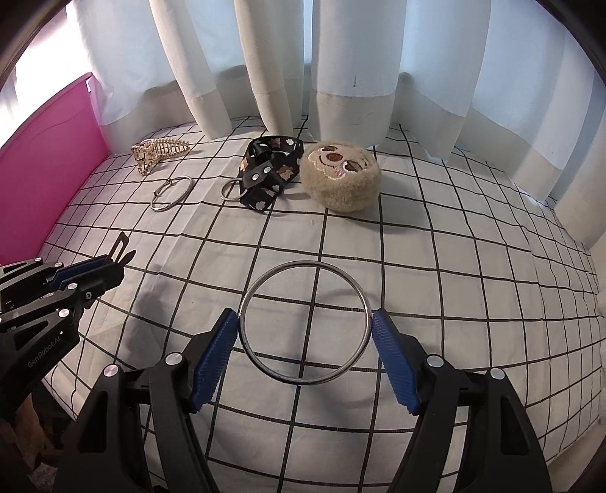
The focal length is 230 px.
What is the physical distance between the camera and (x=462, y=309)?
0.15 meters

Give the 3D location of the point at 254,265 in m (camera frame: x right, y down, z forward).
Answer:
(-0.037, 0.005, 0.169)

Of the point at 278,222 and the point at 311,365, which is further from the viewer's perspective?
the point at 278,222

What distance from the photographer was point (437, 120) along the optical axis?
8.14 inches

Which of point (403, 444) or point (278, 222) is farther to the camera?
point (278, 222)

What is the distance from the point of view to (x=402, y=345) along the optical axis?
8.3 centimetres

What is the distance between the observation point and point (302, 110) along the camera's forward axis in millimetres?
290

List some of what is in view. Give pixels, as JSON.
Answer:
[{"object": "large silver bangle", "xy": [305, 326]}]

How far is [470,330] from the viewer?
13.6 cm

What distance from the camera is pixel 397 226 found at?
18.7 centimetres

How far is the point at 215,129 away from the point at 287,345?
28.1 cm

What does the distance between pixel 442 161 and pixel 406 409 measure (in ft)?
0.92

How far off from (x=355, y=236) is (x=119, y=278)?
0.19 m

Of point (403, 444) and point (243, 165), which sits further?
point (243, 165)

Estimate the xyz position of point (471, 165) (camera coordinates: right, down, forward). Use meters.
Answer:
(0.234, -0.131, 0.247)

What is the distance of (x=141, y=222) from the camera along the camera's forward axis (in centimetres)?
19.6

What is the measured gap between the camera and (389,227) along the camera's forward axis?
0.19 meters

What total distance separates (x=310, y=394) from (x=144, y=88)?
0.50m
